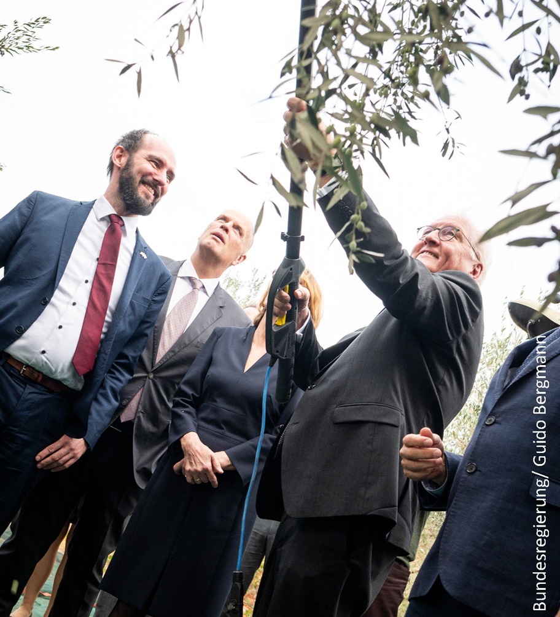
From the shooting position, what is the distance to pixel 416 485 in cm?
214

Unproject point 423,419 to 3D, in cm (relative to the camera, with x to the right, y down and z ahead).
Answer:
(50, 38, 209)

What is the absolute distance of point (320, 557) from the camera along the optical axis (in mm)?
1820

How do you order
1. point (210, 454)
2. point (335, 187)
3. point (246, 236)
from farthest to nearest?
point (246, 236), point (210, 454), point (335, 187)

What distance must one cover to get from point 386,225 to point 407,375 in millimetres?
514

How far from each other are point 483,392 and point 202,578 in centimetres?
766

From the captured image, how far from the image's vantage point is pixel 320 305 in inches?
140

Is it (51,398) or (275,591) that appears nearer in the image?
(275,591)

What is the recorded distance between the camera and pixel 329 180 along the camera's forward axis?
1.81 metres

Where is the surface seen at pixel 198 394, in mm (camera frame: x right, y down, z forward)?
(-418, 440, 3117)

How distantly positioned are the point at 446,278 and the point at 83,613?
2.52 meters

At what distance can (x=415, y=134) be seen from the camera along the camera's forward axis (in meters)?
0.98

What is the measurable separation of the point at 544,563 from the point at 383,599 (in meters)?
2.06

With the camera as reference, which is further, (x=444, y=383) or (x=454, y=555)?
(x=444, y=383)

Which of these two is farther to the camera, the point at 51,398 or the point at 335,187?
the point at 51,398

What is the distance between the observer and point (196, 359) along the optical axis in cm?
323

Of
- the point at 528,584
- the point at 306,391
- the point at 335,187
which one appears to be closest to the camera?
the point at 528,584

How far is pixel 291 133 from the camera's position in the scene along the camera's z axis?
0.80 metres

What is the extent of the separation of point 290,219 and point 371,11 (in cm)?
71

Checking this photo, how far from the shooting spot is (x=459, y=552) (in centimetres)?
162

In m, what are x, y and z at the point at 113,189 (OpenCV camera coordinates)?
(-0.95, -0.68, 3.46)

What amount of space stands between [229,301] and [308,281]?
61cm

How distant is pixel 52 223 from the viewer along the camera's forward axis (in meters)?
3.06
